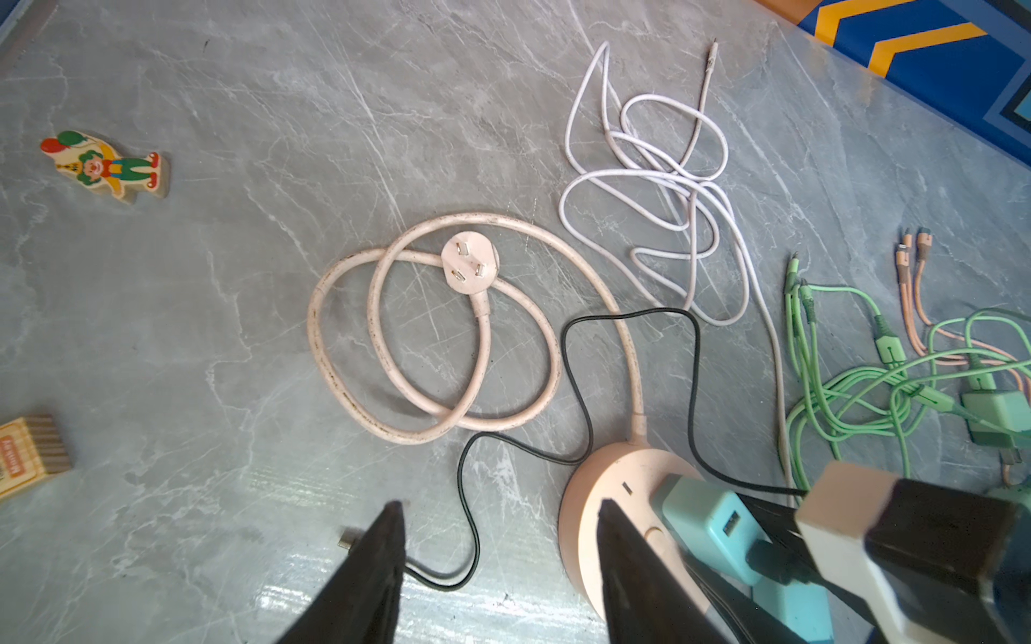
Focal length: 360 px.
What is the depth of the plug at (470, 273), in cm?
22.0
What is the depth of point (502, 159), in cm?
27.1
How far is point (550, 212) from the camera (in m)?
0.274
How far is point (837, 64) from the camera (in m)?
0.395
